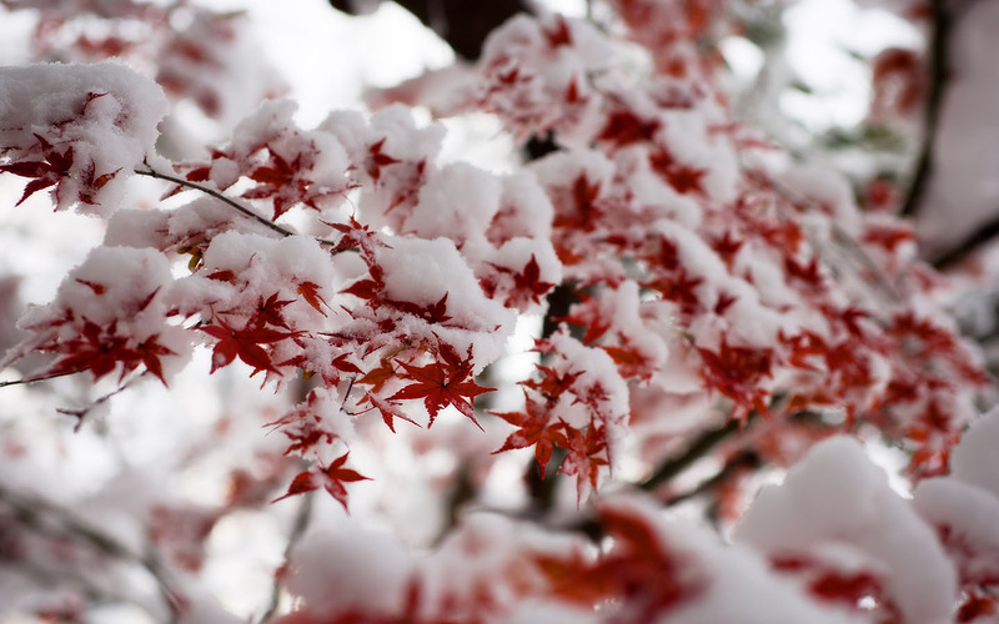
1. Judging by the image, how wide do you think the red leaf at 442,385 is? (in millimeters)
48 millimetres.
